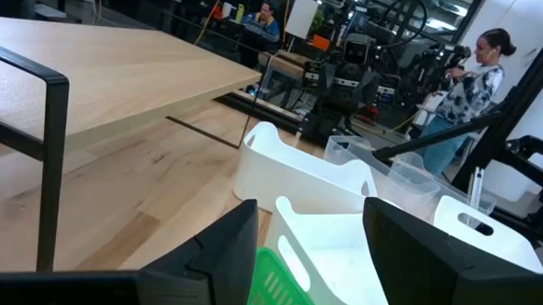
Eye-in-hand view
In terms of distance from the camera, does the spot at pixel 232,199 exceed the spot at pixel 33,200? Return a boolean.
True
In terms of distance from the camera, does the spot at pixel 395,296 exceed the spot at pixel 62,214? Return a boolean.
False
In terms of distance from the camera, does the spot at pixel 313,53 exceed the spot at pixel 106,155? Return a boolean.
True
